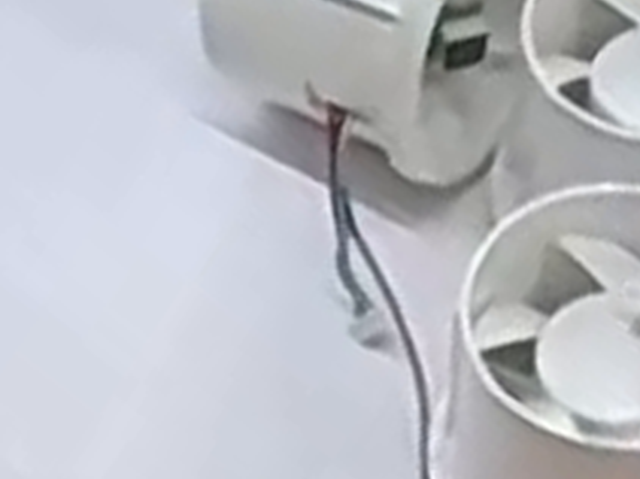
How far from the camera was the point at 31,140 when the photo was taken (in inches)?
15.13

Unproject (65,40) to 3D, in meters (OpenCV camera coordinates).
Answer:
(-0.047, -0.037, 0.387)

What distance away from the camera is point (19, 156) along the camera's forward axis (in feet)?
1.257

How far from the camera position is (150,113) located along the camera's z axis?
1.268 ft

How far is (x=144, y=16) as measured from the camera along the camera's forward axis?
390mm

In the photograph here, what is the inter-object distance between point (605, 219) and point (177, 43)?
9.2cm

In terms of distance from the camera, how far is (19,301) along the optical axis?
380 millimetres

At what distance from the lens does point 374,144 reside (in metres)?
0.381

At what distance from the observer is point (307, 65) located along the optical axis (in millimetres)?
386

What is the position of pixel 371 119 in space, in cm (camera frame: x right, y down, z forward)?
(0.9, -2.2, 38.0)

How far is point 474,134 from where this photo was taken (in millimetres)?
399

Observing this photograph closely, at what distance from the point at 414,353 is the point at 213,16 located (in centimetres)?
7.3

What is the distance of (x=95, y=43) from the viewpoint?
0.388 m

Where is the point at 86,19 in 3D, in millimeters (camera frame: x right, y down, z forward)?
(-43, -41, 388)
